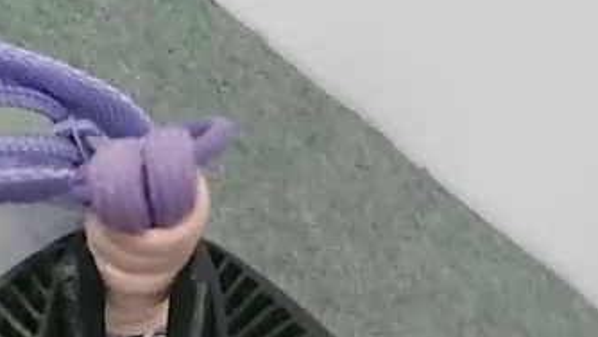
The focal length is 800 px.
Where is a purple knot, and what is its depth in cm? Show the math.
Location: (136, 183)
Endpoints: (147, 134), (164, 226)
Apparent size = sqrt((164 - 147)^2 + (226 - 134)^2) = 94 px
Actual size: about 1.3 cm
Distance from the camera = focal length * actual size / apparent size = 800 * 1.3 / 94 = 11.1 cm
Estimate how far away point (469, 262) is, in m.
0.519
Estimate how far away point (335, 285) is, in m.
0.444
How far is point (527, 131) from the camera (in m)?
0.513
